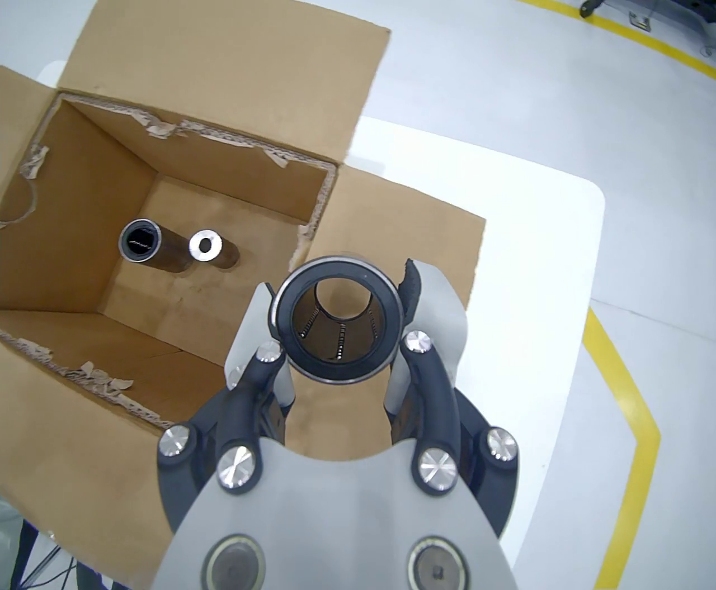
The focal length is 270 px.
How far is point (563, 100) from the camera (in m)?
1.050
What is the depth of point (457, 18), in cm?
114.4
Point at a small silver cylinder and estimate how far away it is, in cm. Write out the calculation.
Position in the image: (207, 246)
Opposite edges: (190, 240), (239, 257)
Apparent size = √((239 - 190)² + (257 - 240)²) = 52 px
True size ≈ 6.0 cm
Depth = focal length · true size / apparent size = 270 · 6.0 / 52 = 31.2 cm
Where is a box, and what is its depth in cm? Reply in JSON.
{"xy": [217, 115], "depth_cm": 21.0}
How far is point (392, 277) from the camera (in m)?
0.188
